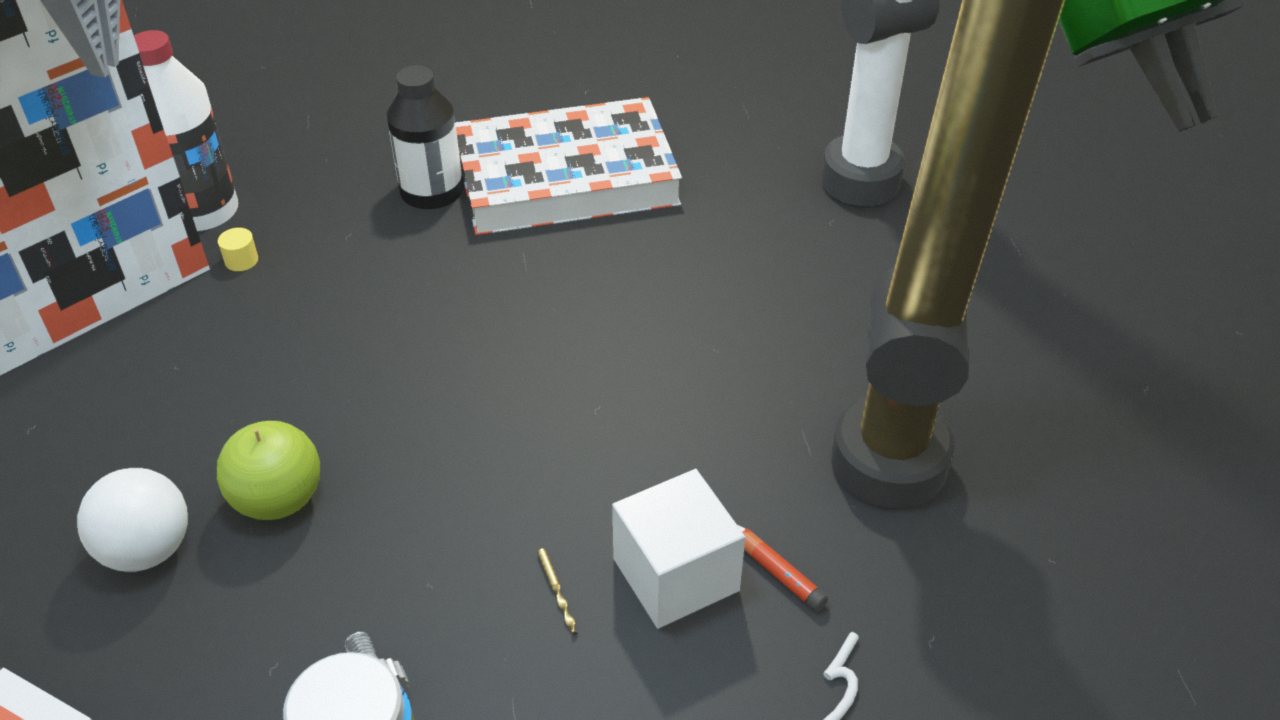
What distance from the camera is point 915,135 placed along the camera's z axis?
1.171 m

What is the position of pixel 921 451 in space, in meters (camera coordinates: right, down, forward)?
(0.191, 0.062, 0.857)

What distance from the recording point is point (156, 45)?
97.1cm

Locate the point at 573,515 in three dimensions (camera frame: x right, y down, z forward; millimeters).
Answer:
(-46, 107, 865)

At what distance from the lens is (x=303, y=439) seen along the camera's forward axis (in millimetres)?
846

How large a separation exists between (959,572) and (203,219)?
0.678m

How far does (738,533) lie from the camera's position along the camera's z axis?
78.0 centimetres

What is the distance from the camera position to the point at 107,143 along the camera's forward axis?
2.994 feet

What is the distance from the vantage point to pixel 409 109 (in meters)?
1.032

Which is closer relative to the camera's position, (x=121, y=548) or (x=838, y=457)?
(x=121, y=548)

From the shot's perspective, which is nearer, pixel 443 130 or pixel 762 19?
pixel 443 130

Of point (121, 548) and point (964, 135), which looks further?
point (121, 548)

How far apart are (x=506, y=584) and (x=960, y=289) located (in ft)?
1.132

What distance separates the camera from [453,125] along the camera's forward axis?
1059 mm

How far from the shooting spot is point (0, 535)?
2.798ft

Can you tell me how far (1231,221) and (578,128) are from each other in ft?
1.878

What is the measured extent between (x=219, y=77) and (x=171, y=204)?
304 mm
